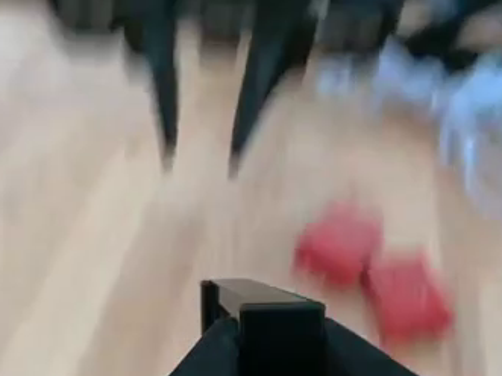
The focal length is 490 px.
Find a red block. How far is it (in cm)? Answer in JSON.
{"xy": [340, 238], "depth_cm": 35.9}
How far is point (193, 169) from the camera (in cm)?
42.7
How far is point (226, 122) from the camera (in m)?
0.473
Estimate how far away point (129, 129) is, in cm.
45.2
